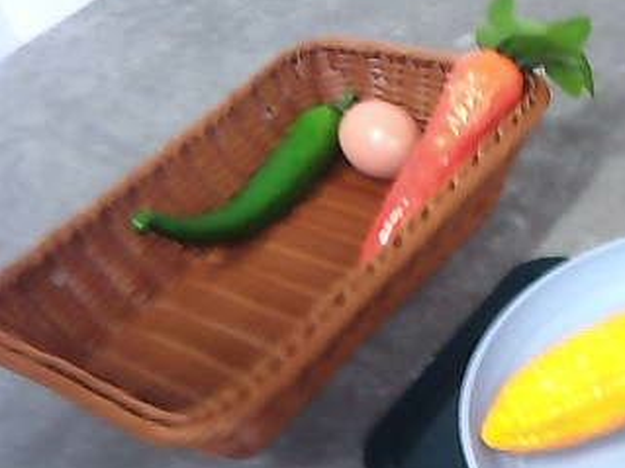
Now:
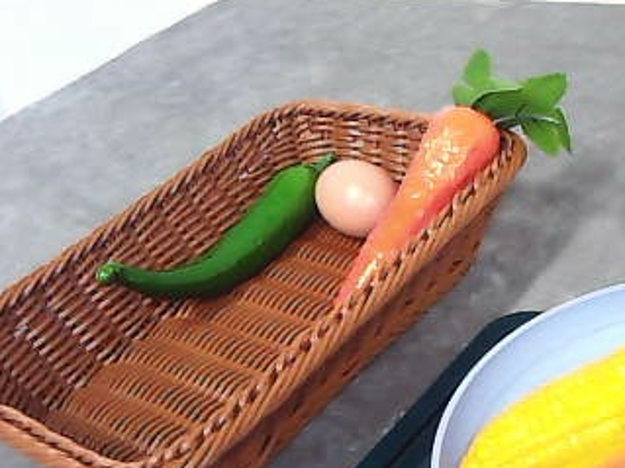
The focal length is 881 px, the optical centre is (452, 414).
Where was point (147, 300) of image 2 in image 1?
[179, 245]
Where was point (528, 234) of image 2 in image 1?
[549, 174]
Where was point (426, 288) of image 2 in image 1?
[450, 235]
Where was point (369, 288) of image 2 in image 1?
[398, 239]
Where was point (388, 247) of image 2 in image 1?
[415, 195]
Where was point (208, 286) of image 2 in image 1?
[238, 232]
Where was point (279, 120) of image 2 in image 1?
[300, 57]
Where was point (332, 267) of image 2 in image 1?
[357, 210]
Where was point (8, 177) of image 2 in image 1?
[28, 111]
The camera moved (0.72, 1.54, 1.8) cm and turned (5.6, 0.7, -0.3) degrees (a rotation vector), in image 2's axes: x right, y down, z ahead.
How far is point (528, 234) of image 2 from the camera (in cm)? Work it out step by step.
Match in image 1: (549, 174)
Lens distortion: small
Without the rotation = (549, 174) rotated by (-5.6, -0.7, 0.3) degrees = (537, 265)
Shift in y = 265 − 234 = 31 px
Pixels from centre = 265 − 414 = -149 px
Depth = (focal length × move down − pixels from centre × move ahead) ÷ shift = (881 × 1.54 − (-149) × 1.8) ÷ 31 = (1356.74 − (-268.2)) ÷ 31 = 1624.94 ÷ 31 = 52.4 cm
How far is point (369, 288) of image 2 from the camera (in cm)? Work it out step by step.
Match in image 1: (398, 239)
Lens distortion: small
Without the rotation = (398, 239) rotated by (-5.6, -0.7, 0.3) degrees = (389, 327)
Shift in y = 327 − 288 = 39 px
Pixels from centre = 327 − 414 = -87 px
Depth = (focal length × move down − pixels from centre × move ahead) ÷ shift = (881 × 1.54 − (-87) × 1.8) ÷ 39 = (1356.74 − (-156.6)) ÷ 39 = 1513.34 ÷ 39 = 38.8 cm
